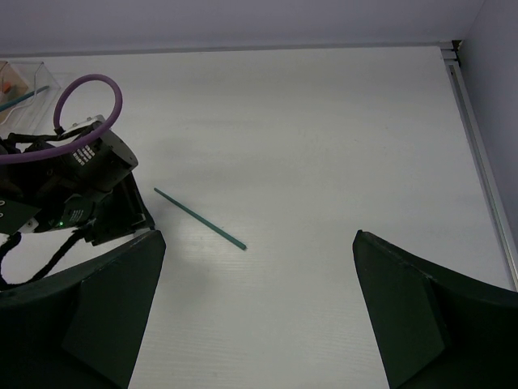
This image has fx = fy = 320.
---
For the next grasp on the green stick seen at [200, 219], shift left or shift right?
Left.
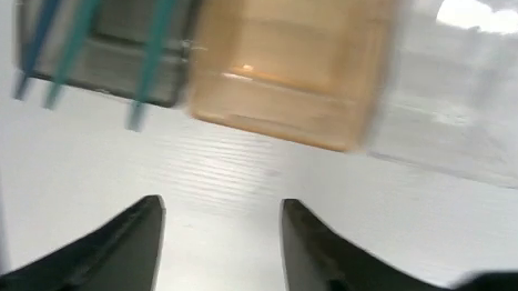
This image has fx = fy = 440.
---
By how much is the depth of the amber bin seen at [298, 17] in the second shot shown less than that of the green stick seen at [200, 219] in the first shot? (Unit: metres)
0.250 m.
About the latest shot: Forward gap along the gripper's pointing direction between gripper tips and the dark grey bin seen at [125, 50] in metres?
0.127 m.
